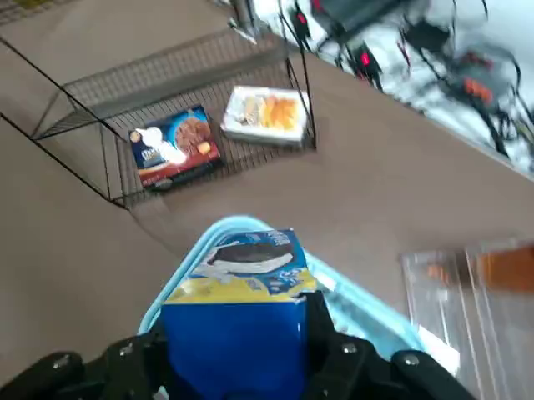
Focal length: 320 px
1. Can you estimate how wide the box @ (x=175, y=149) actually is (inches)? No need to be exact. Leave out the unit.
6
